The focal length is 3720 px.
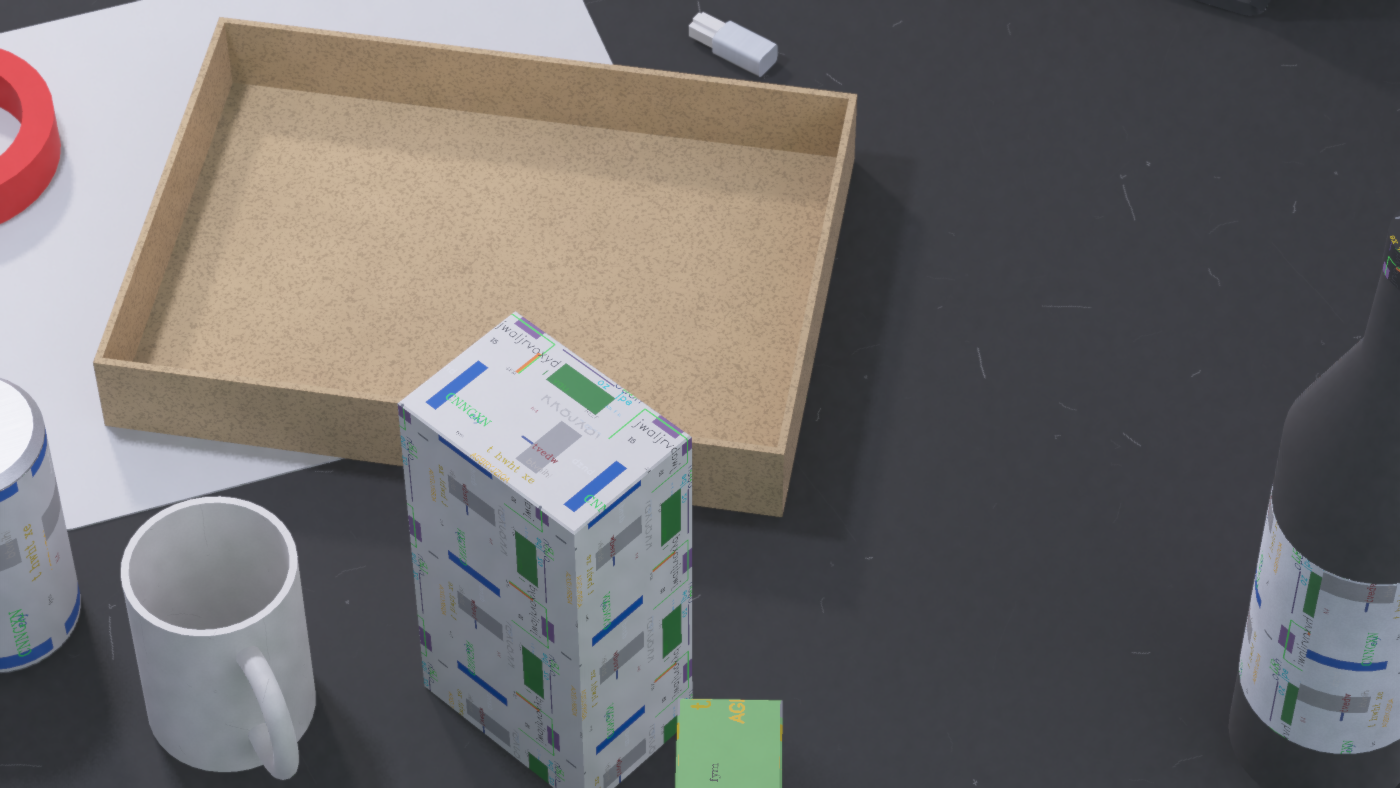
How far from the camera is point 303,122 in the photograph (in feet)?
5.725

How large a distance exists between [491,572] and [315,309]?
0.913 feet

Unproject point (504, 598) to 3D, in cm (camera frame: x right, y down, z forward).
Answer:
(-7.5, 7.9, 143.5)

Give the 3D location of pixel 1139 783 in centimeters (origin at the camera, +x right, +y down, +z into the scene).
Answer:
(17.8, 15.8, 150.9)

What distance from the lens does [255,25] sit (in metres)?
1.731

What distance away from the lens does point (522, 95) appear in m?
1.735

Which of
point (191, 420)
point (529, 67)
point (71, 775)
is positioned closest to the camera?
point (71, 775)

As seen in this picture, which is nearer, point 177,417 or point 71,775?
point 71,775

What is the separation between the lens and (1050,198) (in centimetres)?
171.9

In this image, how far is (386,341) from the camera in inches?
65.24

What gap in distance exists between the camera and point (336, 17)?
70.67 inches

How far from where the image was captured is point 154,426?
5.327 ft

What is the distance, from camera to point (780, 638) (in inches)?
61.27

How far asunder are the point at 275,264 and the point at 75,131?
5.23 inches

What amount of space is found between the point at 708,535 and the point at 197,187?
1.014 ft

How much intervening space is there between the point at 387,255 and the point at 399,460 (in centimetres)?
12.1
